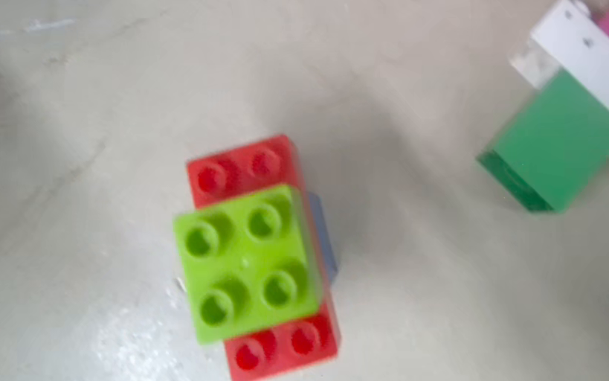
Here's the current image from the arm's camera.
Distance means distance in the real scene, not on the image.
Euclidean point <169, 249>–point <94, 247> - 3.1 centimetres.
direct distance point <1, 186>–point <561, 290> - 23.6 centimetres.
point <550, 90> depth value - 16.9 centimetres.
